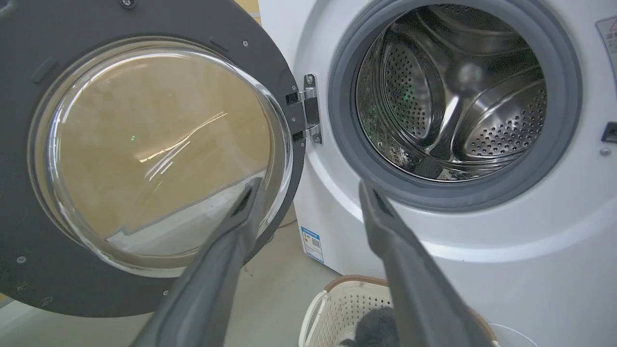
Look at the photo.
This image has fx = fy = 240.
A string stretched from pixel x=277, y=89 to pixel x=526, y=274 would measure 47.5 cm.
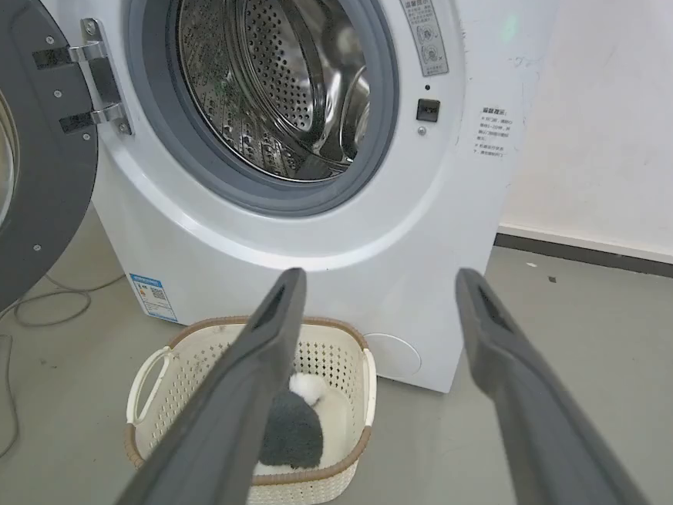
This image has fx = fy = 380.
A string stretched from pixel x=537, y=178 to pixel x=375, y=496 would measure 74.4 cm.
